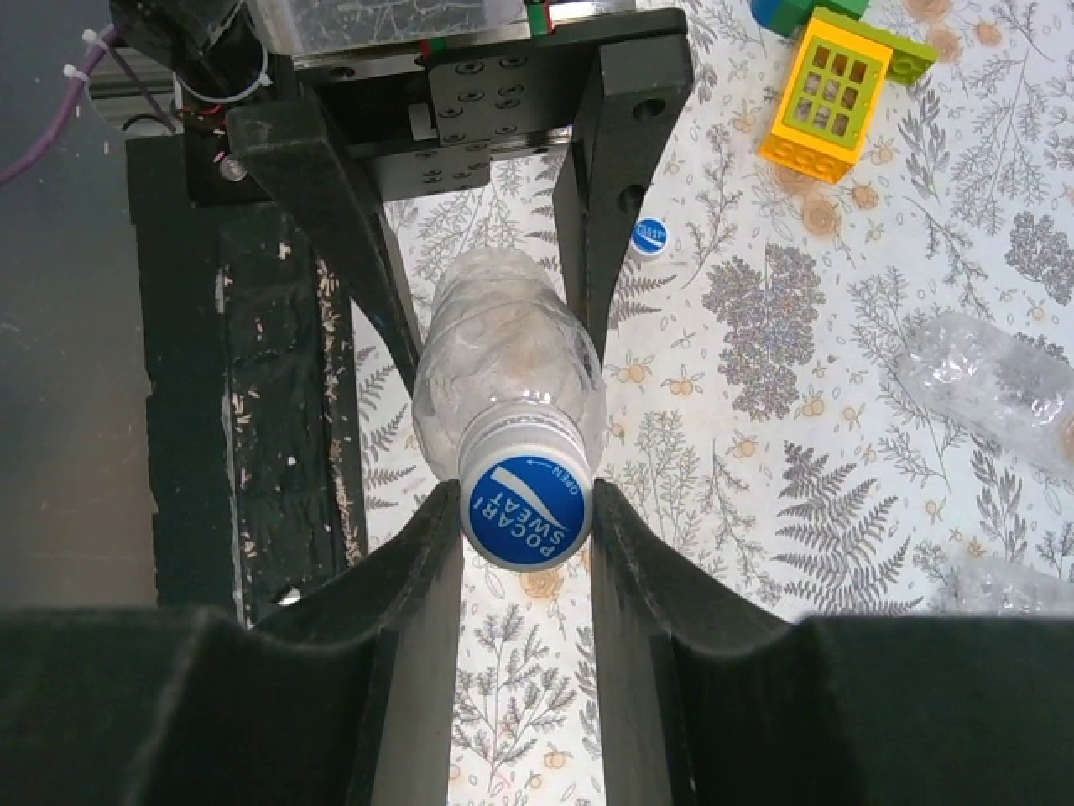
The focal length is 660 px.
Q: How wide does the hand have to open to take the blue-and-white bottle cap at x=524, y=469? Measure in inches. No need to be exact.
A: 1 inch
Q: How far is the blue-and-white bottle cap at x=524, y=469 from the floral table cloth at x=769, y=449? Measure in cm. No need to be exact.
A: 37 centimetres
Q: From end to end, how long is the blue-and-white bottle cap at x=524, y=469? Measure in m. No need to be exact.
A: 0.04 metres
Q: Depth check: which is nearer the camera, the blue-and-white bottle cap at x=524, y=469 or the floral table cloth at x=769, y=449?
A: The blue-and-white bottle cap
